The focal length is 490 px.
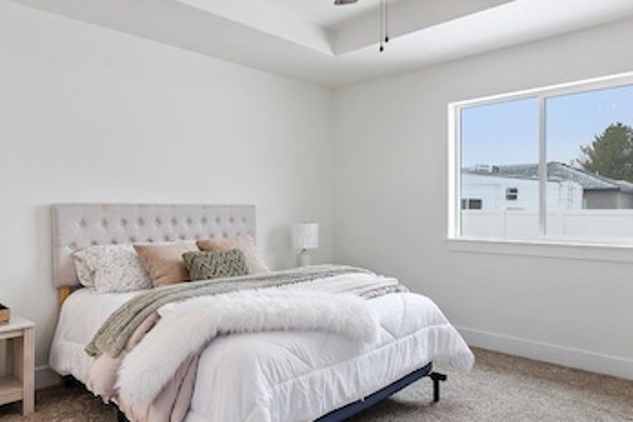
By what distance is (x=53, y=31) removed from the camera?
3.51 meters

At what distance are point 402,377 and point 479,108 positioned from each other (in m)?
2.57

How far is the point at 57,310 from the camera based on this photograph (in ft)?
11.4

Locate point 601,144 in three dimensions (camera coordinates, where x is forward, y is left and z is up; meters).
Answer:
(3.46, -2.10, 0.49)

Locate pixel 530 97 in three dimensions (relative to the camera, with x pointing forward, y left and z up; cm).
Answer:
(386, -173, 91)

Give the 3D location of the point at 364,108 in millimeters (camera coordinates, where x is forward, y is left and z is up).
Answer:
(4952, -504, 1023)

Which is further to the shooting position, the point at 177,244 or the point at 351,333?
the point at 177,244

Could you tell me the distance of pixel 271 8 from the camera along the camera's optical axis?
3.70 meters

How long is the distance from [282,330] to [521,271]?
2388mm

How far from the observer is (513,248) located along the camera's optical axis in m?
3.81

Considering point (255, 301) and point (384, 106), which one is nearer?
point (255, 301)

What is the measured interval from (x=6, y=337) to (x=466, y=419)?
2.58 meters

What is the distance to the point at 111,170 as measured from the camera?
3.76 metres

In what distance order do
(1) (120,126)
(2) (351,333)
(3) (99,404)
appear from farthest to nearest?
(1) (120,126)
(3) (99,404)
(2) (351,333)

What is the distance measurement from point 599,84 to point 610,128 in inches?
12.9

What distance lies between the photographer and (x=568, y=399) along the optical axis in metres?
2.87

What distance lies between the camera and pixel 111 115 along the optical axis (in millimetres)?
3768

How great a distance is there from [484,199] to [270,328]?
271cm

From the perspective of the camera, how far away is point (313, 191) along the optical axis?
16.9 ft

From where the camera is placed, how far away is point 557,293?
3.56 meters

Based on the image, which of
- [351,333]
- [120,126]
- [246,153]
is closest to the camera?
[351,333]

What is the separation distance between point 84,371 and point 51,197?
124cm

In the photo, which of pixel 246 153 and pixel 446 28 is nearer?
pixel 446 28
